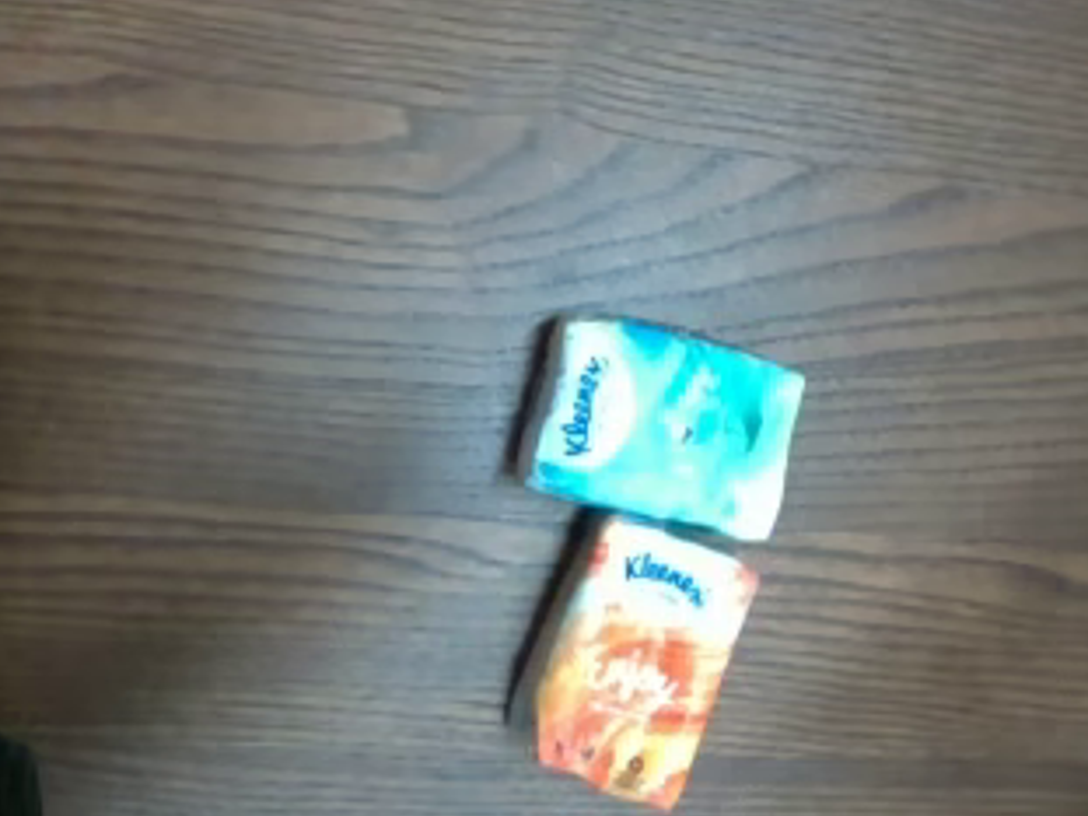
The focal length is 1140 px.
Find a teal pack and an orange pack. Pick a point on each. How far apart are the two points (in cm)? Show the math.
Teal pack: pixel (659, 436), depth: about 32.7 cm
Orange pack: pixel (634, 660), depth: about 33.0 cm
Difference across the image: about 6.5 cm
Depth difference = 33.0 - 32.7 = 0.3 cm
Straight-line distance = sqrt(difference across the image^2 + depth difference^2) = sqrt(6.5^2 + 0.3^2) = 6.5 cm
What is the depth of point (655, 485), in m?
0.33
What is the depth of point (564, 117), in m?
0.35
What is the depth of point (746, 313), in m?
0.36
